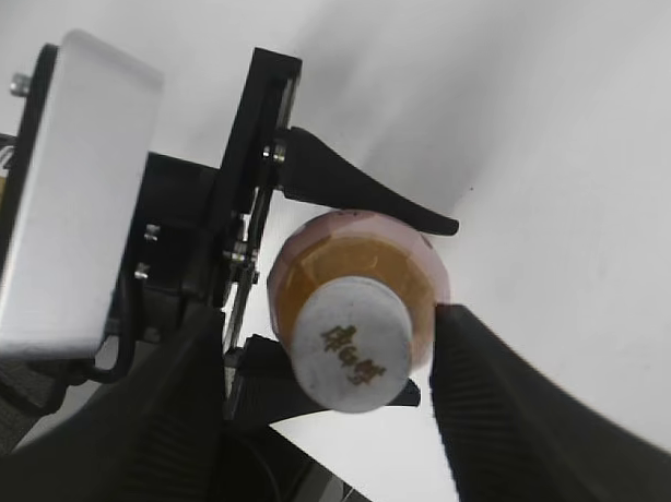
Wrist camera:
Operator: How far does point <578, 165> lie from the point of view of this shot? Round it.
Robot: 32 centimeters or so.
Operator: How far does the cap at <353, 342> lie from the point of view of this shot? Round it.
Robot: 12 centimeters or so.
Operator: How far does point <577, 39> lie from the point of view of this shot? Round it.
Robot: 30 centimeters or so.
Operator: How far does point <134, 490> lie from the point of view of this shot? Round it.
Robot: 7 centimeters or so.
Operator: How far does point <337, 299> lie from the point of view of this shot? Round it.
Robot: 13 centimeters or so.
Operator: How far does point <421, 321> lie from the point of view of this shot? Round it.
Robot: 17 centimeters or so.
